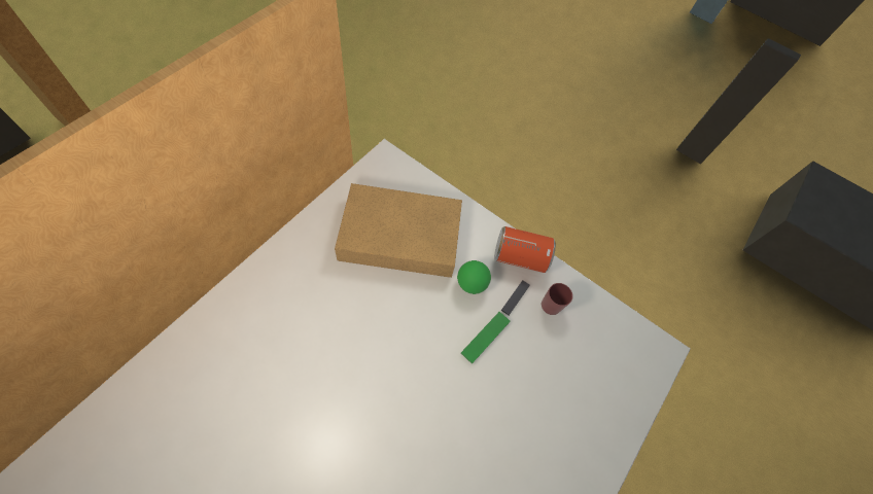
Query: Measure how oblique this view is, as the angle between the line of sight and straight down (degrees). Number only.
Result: 29
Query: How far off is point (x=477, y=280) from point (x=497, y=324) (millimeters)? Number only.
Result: 98
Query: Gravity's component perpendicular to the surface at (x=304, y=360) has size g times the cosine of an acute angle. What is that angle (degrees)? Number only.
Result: 0
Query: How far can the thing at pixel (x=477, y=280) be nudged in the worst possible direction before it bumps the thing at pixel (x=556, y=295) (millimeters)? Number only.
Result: 111
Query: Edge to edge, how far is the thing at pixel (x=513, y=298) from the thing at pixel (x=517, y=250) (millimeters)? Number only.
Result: 24
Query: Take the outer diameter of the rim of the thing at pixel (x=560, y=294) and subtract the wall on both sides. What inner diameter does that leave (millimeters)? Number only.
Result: 45
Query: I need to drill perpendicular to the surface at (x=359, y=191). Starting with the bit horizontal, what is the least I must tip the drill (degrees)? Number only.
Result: 90
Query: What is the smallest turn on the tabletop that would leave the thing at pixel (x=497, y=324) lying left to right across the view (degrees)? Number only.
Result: 47
